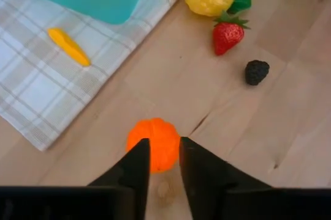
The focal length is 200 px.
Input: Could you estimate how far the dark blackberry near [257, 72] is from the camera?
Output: 0.209 m
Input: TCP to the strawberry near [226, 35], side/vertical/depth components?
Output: Right: 0.082 m, up: 0.061 m and forward: 0.132 m
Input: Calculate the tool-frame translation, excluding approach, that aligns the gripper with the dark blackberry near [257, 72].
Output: Right: 0.113 m and up: 0.024 m
